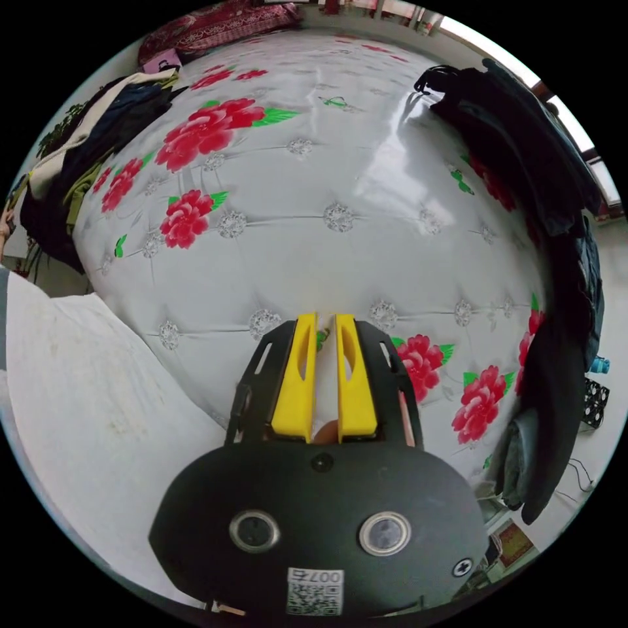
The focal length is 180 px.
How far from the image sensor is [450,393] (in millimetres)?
180

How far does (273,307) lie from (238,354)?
0.057 metres

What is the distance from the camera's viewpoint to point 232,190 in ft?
0.523

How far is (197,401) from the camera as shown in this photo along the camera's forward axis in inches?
6.46

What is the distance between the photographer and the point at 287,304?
16.6 centimetres

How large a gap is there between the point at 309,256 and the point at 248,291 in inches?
2.57

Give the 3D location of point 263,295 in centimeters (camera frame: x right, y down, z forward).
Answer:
(-4.8, -2.4, 16.5)

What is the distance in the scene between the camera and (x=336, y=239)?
16.6cm

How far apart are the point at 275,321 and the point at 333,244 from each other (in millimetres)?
91

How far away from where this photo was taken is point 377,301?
17.0 centimetres

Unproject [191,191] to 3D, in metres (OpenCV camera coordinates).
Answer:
(-0.148, -0.155, 0.157)

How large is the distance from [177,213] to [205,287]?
10.7 centimetres

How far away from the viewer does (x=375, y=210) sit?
0.544 ft

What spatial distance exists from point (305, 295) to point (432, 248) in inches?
5.85

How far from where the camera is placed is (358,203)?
16.5 centimetres

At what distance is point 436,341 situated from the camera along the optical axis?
17.5 centimetres

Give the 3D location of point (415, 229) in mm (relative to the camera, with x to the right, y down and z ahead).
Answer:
(107, -100, 168)

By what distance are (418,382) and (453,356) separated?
55 mm
